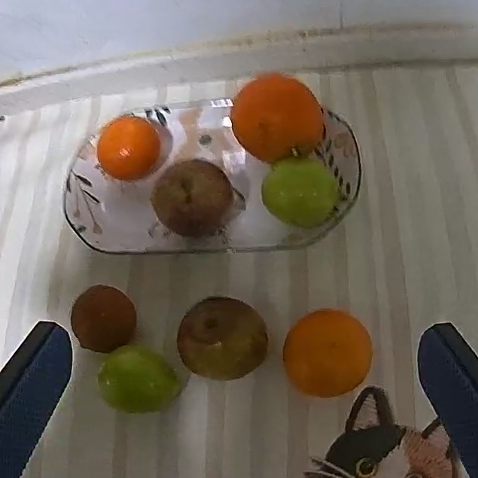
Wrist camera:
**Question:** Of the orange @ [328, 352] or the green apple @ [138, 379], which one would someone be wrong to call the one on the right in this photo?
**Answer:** the green apple

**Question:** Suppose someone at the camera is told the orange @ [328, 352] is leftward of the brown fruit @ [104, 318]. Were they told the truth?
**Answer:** no

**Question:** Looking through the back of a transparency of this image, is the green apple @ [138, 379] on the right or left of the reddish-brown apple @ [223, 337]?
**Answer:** right

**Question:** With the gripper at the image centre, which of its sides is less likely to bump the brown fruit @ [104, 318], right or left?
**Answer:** right

